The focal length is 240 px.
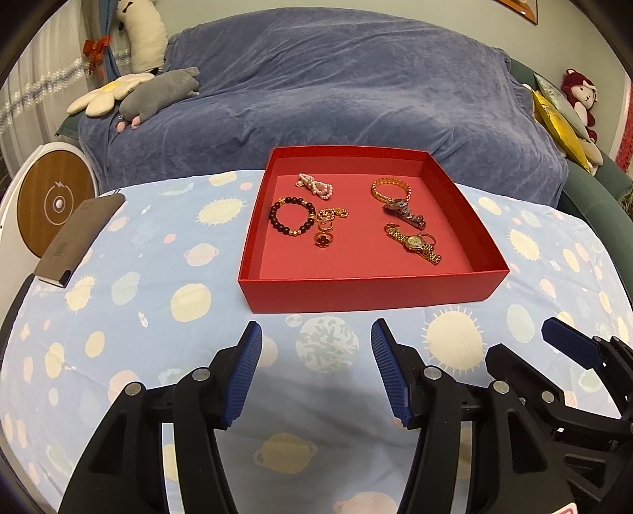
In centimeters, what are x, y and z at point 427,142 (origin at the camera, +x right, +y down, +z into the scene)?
(35.7, -40.5, 67.1)

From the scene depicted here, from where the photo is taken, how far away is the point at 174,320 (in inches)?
7.95

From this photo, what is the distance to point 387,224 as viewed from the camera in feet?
0.918

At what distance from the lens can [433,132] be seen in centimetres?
65.5

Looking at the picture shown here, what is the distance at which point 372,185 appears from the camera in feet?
1.072

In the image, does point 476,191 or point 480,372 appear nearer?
point 480,372

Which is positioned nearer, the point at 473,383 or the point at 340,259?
the point at 473,383

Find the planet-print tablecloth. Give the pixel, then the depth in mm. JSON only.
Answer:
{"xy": [131, 316], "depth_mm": 200}

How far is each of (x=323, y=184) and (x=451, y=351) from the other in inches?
9.76

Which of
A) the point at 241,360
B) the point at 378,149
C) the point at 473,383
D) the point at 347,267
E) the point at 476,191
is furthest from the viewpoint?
the point at 476,191

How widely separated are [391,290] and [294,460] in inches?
5.90

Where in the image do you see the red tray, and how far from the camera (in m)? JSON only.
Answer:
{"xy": [372, 295], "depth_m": 0.193}

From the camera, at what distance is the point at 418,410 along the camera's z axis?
0.063 m

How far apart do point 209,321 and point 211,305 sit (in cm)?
1.6

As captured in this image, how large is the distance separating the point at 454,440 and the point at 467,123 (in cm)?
98.7

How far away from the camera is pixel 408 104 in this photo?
0.693 metres

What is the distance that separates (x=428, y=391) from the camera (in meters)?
0.068

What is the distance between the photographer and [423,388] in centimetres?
7.0

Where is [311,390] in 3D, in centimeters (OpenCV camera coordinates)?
(-0.5, 9.4, 16.8)
